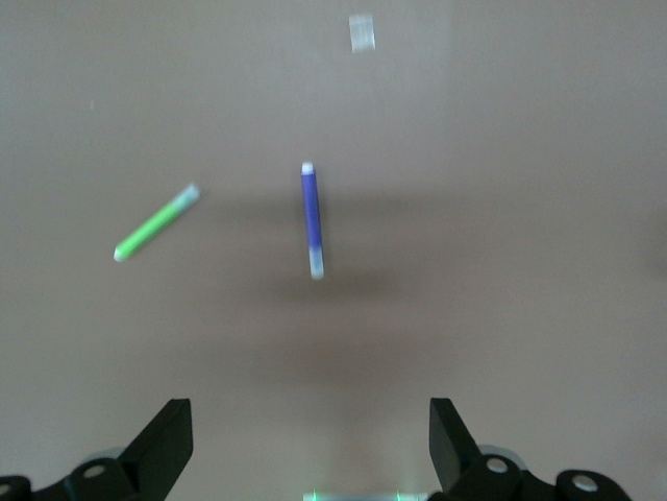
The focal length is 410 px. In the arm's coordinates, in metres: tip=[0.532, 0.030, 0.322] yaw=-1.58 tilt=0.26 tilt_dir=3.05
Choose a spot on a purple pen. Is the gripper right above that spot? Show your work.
Purple pen: pixel (311, 218)
Where the gripper would land: (333, 212)
Gap right in the picture ≈ -0.026 m
Gap up in the picture ≈ -0.005 m
Picture right, in the arm's axes = (cos(yaw), sin(yaw)) = (cos(-1.58), sin(-1.58)) = (-0.009, -1.000)
Picture up, in the arm's axes = (-sin(yaw), cos(yaw)) = (1.000, -0.009)
Move = gap right * picture right + gap up * picture up = -0.026 * (-0.009, -1.000) + (-0.005) * (1.000, -0.009) = (-0.005, 0.026) m
New position = tip + move = (0.532, 0.030) + (-0.005, 0.026) = (0.527, 0.056) m
Distance to move = sqrt((-0.005)^2 + 0.026^2) = 0.026 m
Lined up (within 0.02 m)? 0.026 >= 0.02, so no
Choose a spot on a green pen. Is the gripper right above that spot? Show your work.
Green pen: pixel (154, 224)
Where the gripper would land: (333, 212)
Gap right in the picture ≈ -0.213 m
Gap up in the picture ≈ -0.011 m
Picture right, in the arm's axes = (cos(yaw), sin(yaw)) = (cos(-1.58), sin(-1.58)) = (-0.009, -1.000)
Picture up, in the arm's axes = (-sin(yaw), cos(yaw)) = (1.000, -0.009)
Move = gap right * picture right + gap up * picture up = -0.213 * (-0.009, -1.000) + (-0.011) * (1.000, -0.009) = (-0.009, 0.213) m
New position = tip + move = (0.532, 0.030) + (-0.009, 0.213) = (0.523, 0.243) m
Distance to move = sqrt((-0.009)^2 + 0.213^2) = 0.213 m
Lined up (within 0.02 m)? 0.213 >= 0.02, so no
